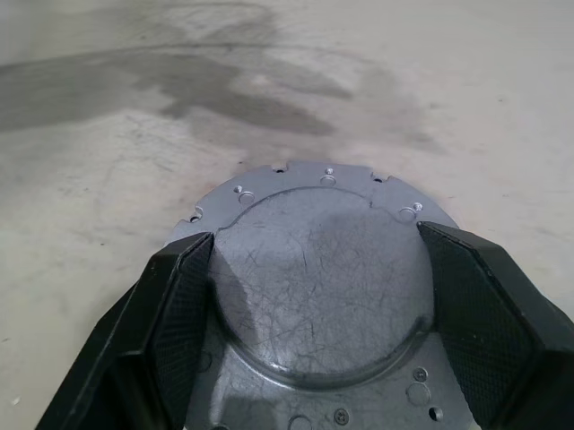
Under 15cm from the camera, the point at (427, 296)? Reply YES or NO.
YES.

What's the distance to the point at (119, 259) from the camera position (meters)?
Roughly 0.133m.

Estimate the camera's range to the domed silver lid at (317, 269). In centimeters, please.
Roughly 9.7cm.

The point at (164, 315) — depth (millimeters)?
Roughly 65mm.

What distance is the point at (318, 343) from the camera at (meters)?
Roughly 0.086m.

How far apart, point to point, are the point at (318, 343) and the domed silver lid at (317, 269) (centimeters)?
Roughly 2.0cm.

